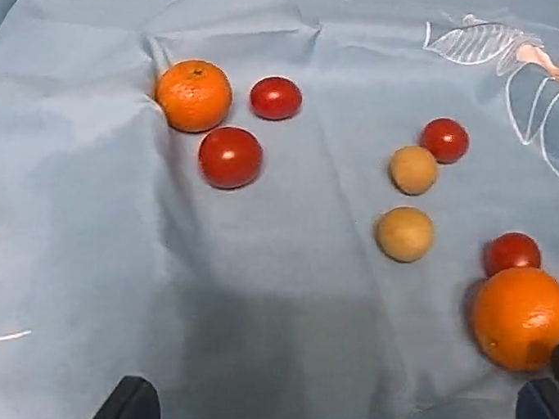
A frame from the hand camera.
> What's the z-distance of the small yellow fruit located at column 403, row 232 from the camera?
9.0 in
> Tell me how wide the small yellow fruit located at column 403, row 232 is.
1.0 in
